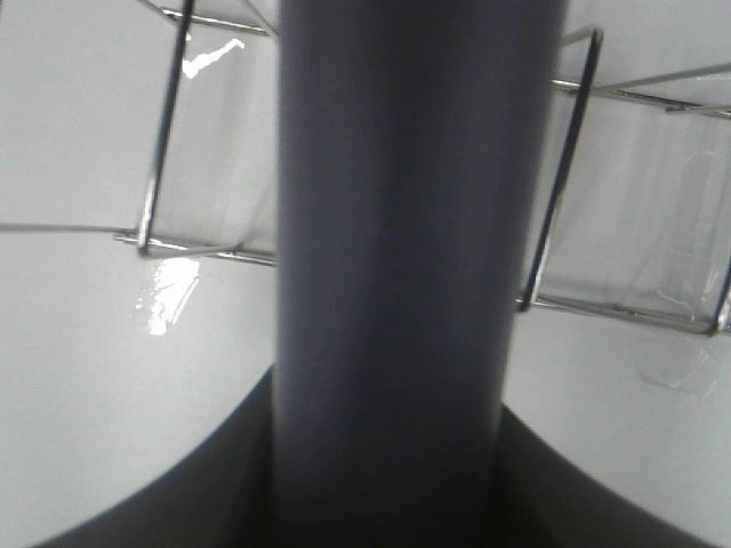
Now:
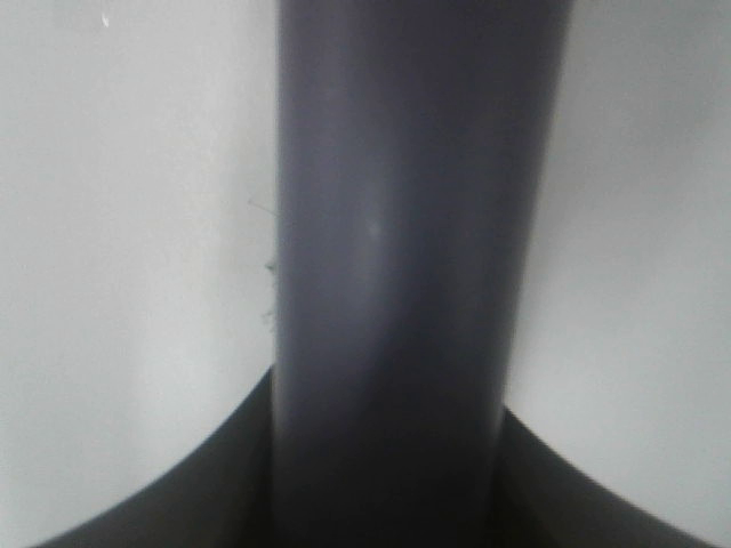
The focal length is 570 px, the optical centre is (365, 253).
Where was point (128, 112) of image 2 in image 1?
[178, 382]
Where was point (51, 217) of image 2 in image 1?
[105, 459]
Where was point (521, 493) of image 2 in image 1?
on the gripper
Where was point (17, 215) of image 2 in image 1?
[78, 457]
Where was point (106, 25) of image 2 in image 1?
[172, 326]
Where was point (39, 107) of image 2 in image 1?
[112, 379]
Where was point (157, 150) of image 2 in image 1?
[195, 408]
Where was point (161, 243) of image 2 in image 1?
hidden
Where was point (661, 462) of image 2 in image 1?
out of view
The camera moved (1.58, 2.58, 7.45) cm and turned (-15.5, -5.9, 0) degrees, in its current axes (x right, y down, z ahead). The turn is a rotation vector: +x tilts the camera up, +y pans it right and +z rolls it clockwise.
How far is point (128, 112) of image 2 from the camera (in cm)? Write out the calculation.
Match in image 1: (178, 382)
Lens distortion: small
Corrected for the turn = (178, 382) rotated by (15.5, 5.9, 0) degrees = (245, 224)
Shift in x = 245 - 128 = 117 px
Pixels from centre = 245 - 365 = -120 px
Depth = (focal length * move right - pixels from centre * move ahead) / shift = (570 * 1.58 - (-120) * 7.45) / 117 = (900.6 - (-894)) / 117 = 1794.6 / 117 = 15.3 cm
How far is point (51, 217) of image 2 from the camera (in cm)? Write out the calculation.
Match in image 1: (105, 459)
Lens distortion: small
Corrected for the turn = (105, 459) rotated by (15.5, 5.9, 0) degrees = (185, 292)
Shift in x = 185 - 51 = 134 px
Pixels from centre = 185 - 365 = -180 px
Depth = (focal length * move right - pixels from centre * move ahead) / shift = (570 * 1.58 - (-180) * 7.45) / 134 = (900.6 - (-1341)) / 134 = 2241.6 / 134 = 16.7 cm
